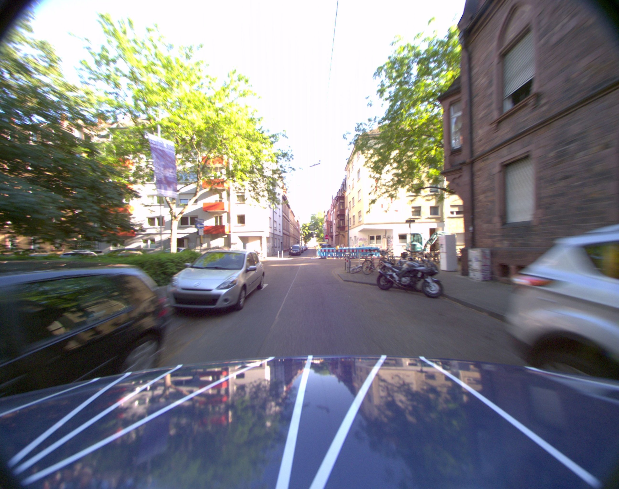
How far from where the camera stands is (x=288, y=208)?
54.1m

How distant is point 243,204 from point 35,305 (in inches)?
1045

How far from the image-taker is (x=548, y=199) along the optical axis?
5809 millimetres

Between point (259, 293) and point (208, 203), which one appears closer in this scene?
point (259, 293)

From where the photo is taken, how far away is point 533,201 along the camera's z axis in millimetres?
6391

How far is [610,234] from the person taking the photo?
181 inches

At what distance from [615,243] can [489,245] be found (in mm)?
3237

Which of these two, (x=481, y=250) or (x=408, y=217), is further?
(x=408, y=217)

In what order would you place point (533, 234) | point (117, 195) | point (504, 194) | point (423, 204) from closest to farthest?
point (533, 234) < point (504, 194) < point (117, 195) < point (423, 204)

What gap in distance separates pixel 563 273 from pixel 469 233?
25.9 ft

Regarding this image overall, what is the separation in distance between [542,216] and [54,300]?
9.54 meters

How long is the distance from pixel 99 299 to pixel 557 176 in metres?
9.37

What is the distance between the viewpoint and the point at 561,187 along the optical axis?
5.49 m

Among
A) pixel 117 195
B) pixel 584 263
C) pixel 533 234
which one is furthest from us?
pixel 117 195

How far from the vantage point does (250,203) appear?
24186mm

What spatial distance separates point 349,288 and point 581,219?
6.22m

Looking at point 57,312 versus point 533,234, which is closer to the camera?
point 57,312

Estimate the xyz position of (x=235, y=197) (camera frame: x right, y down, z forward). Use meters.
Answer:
(-7.54, -4.99, 21.82)

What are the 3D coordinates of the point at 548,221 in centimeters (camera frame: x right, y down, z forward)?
(638, -67, 583)

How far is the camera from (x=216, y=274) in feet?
18.3

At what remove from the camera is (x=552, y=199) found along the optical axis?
18.8ft

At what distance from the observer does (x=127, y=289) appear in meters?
2.51

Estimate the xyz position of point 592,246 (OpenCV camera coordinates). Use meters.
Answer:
(6.35, -0.02, 4.90)
